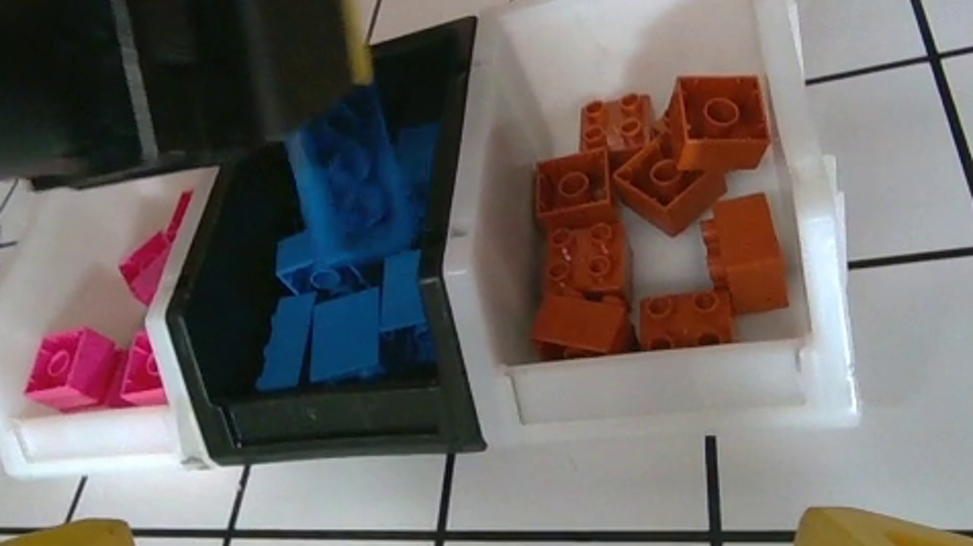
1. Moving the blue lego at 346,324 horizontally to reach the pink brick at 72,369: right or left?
Left
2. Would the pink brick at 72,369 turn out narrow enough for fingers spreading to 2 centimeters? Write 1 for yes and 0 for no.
0
